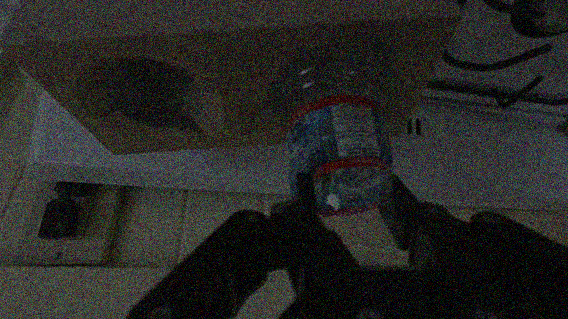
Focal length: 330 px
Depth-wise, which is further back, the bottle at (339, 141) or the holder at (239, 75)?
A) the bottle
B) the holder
B
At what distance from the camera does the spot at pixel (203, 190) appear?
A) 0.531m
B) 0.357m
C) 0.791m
B
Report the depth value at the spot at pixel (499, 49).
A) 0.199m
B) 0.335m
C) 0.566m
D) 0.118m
B
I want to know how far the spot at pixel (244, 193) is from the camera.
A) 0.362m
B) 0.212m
A
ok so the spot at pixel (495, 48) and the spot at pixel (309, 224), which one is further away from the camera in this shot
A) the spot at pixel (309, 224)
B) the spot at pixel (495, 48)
B
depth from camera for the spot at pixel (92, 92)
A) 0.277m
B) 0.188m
B
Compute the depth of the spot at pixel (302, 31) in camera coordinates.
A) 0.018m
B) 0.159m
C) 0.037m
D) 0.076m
B
